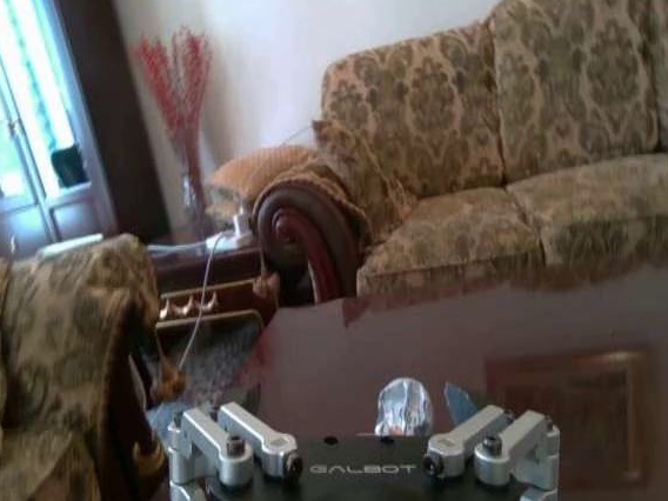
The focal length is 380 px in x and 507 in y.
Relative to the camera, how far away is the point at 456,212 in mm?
1296

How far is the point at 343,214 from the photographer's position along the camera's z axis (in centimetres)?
122.1

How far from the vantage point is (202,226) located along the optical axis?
194.6cm

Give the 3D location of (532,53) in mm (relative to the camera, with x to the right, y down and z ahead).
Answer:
(771, -574, 1503)

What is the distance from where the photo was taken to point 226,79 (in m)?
2.109

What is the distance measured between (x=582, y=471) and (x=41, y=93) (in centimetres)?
248.5

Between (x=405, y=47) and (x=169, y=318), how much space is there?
128.5 centimetres

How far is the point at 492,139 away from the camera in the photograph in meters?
1.554

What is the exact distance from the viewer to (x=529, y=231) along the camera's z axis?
1070 mm

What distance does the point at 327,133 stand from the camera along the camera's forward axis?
1266 mm

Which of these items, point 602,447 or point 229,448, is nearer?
point 229,448

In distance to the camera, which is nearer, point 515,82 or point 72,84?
point 515,82

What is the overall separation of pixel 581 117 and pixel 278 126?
140.0 cm

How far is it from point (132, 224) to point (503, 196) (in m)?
1.843

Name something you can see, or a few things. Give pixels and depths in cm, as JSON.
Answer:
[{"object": "silvery wrapper", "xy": [403, 406], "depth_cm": 36.4}, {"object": "table", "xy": [539, 320], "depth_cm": 55.4}]

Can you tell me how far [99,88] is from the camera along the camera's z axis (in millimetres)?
1962

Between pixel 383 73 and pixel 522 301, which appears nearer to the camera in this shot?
pixel 522 301

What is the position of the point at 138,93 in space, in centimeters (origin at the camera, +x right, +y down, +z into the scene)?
(-113.9, -68.5, 222.7)
